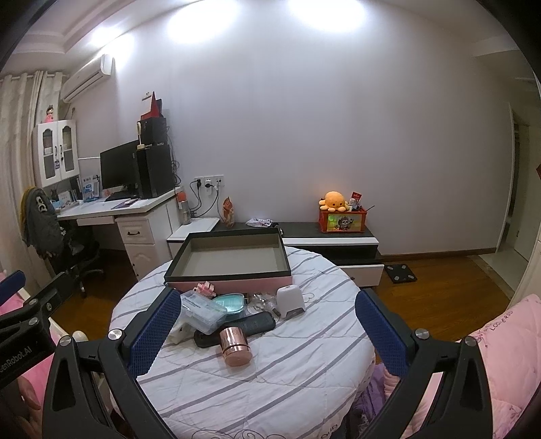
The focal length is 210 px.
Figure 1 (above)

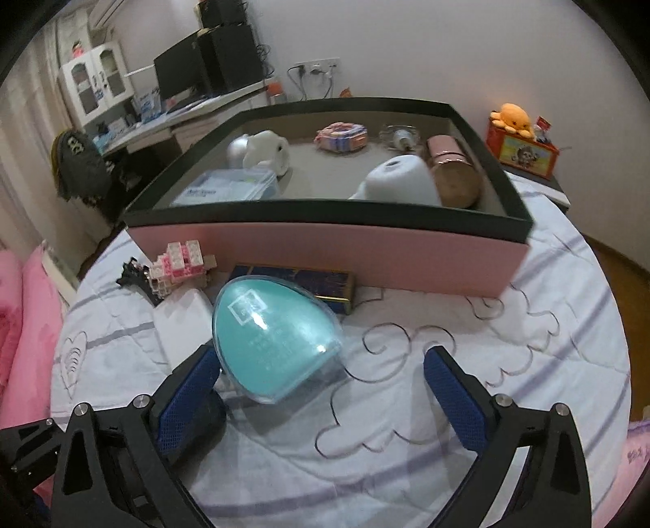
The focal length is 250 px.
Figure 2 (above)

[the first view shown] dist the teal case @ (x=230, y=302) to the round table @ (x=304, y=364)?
Approximately 184mm.
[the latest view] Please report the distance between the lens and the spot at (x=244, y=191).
Approximately 176mm.
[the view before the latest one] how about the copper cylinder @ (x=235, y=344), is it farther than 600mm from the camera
Nope.
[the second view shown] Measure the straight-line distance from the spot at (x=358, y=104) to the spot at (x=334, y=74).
Approximately 1076mm.
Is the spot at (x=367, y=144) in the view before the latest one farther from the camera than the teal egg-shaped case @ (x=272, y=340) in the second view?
Yep.
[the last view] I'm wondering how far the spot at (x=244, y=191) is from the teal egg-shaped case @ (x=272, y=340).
Approximately 122mm.
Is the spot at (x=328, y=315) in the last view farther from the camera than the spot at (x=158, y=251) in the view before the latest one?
Nope.
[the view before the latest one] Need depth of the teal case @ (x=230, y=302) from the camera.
Approximately 386mm.
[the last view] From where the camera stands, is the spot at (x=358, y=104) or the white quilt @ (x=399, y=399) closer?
The white quilt @ (x=399, y=399).
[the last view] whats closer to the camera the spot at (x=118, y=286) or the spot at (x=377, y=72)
The spot at (x=118, y=286).
